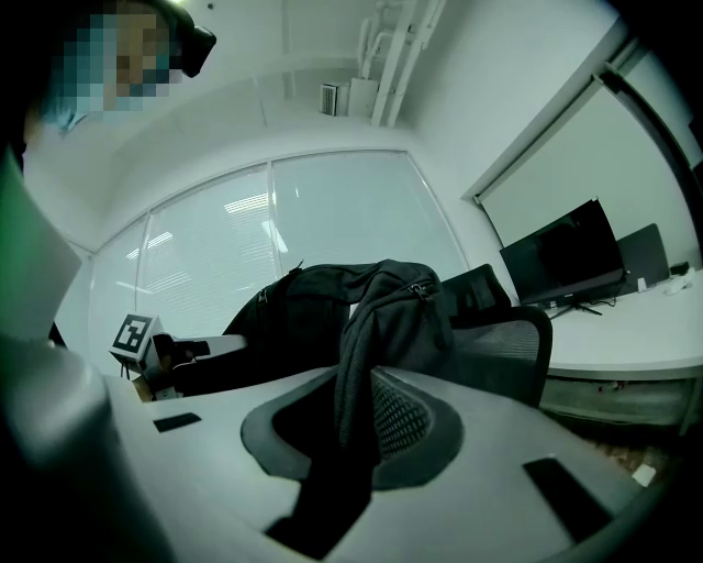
Looking through the camera, the spot at x=483, y=148 is about 83.0 cm away.
The z-distance from the camera to the spot at x=339, y=234 is 98.8 cm.
From the lens, the spot at x=350, y=195 is about 108.0 cm away.
From the viewpoint of this photo, the spot at x=420, y=241 is 105.0 cm away.
The spot at x=472, y=184 appears at a camera distance of 104.0 cm.
In camera coordinates, the spot at x=454, y=222 has a depth of 112.6 cm.
From the lens, the spot at x=283, y=141 is about 114.7 cm away.
